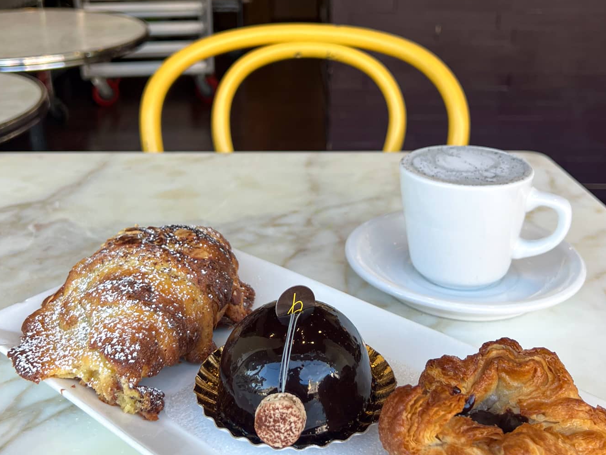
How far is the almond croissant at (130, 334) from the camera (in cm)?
50.1
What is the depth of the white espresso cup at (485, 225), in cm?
64.1
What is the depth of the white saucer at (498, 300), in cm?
66.3
